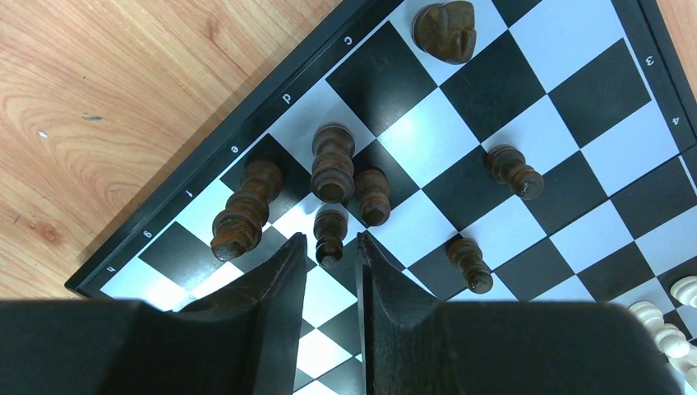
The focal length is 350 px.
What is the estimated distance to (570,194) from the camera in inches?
6.39

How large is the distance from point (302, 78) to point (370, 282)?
8.4cm

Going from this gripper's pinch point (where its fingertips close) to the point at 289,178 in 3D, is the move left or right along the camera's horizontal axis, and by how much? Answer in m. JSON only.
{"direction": "left", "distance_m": 0.018}

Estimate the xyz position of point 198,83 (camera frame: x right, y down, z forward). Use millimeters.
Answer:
(-63, -48, 152)

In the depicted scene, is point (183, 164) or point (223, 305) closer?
point (223, 305)

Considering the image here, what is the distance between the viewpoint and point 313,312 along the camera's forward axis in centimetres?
19.2

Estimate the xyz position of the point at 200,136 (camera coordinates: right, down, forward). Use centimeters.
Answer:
(-6.7, -2.7, 16.3)

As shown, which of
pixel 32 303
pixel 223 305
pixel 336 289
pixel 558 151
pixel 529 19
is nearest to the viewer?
pixel 32 303

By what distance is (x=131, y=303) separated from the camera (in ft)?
0.113

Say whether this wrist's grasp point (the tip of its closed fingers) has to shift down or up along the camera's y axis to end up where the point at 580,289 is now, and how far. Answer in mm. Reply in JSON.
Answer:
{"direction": "down", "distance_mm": 31}

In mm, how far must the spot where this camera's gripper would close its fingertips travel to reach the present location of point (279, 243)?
34

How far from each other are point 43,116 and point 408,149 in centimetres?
16.3

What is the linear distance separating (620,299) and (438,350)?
0.220 metres

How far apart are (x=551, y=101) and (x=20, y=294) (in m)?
0.294

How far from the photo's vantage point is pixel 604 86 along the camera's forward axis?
14.0cm

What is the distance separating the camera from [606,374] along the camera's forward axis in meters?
0.029

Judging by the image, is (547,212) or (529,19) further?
(547,212)

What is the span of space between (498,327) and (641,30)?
0.158m

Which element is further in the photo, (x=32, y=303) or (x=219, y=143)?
(x=219, y=143)

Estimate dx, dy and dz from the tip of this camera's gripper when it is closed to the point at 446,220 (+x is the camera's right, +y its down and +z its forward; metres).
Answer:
(0.054, -0.007, 0.018)

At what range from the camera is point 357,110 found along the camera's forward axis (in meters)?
0.142

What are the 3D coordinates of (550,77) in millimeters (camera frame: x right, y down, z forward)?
(81, -46, 138)

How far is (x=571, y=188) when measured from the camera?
161mm

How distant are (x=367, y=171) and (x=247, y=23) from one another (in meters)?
0.077

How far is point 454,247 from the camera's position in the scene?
170mm

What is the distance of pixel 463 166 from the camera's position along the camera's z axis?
15.5cm

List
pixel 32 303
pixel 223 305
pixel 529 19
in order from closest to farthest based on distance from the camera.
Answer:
pixel 32 303 → pixel 223 305 → pixel 529 19
